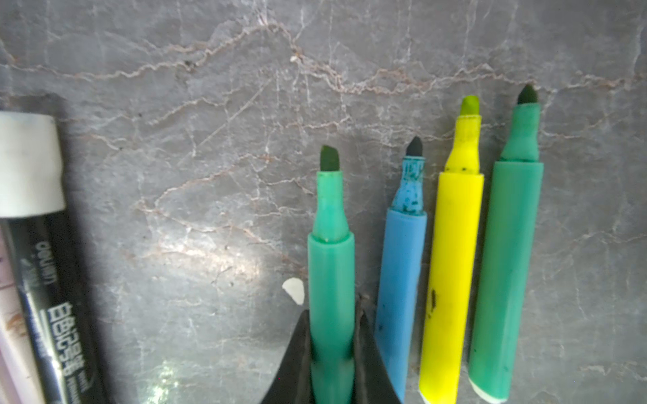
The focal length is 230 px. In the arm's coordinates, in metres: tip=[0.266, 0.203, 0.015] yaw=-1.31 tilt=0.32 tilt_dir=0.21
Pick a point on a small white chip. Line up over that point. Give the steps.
Small white chip: pixel (294, 290)
Spot straight below the gripper: (329, 324)
Gap right in the picture ≈ -0.015 m
Gap up in the picture ≈ 0.011 m
Picture right, in the arm's axes = (cos(yaw), sin(yaw)) = (cos(-1.31), sin(-1.31)) = (0.258, -0.966)
Picture up, in the arm's axes = (-sin(yaw), cos(yaw)) = (0.966, 0.258)
Move = gap right × picture right + gap up × picture up = -0.015 × (0.258, -0.966) + 0.011 × (0.966, 0.258) = (0.007, 0.017) m
Goal = tip + move = (0.266, 0.203) + (0.007, 0.017) = (0.273, 0.220) m
Length of the move = √(0.007² + 0.017²) = 0.018 m
Lined up before the move (within 0.02 m)? 0.018 < 0.02, so yes
